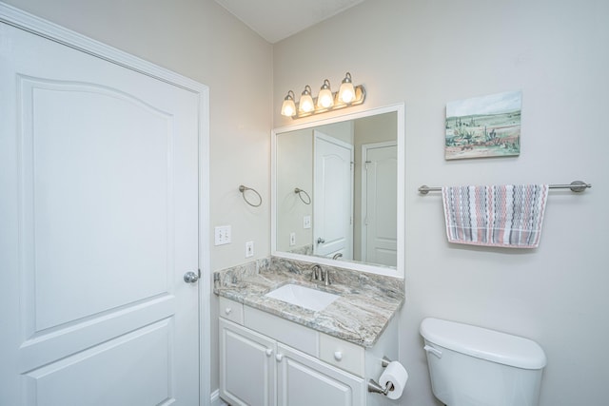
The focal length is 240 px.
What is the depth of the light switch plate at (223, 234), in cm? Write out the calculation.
Opposite edges: (222, 225), (222, 245)
Physical size ~ 12.8 cm
Size in pixels = 245 - 225 = 20 px
Depth = focal length * physical size / size in pixels = 240 * 12.8 / 20 = 153.6 cm
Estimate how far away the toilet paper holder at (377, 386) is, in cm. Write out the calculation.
Opposite edges: (388, 359), (369, 392)
Physical size ~ 16.6 cm
Size in pixels = sqrt((388 - 369)**2 + (392 - 359)**2) = 38 px
Depth = focal length * physical size / size in pixels = 240 * 16.6 / 38 = 104.8 cm
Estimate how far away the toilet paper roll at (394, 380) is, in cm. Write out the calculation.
Opposite edges: (401, 363), (385, 395)
Physical size ~ 15.6 cm
Size in pixels = sqrt((401 - 385)**2 + (395 - 363)**2) = 36 px
Depth = focal length * physical size / size in pixels = 240 * 15.6 / 36 = 104.0 cm
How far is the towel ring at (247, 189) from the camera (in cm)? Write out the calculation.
Opposite edges: (238, 190), (262, 201)
Physical size ~ 19.7 cm
Size in pixels = sqrt((262 - 238)**2 + (201 - 190)**2) = 26 px
Depth = focal length * physical size / size in pixels = 240 * 19.7 / 26 = 181.8 cm
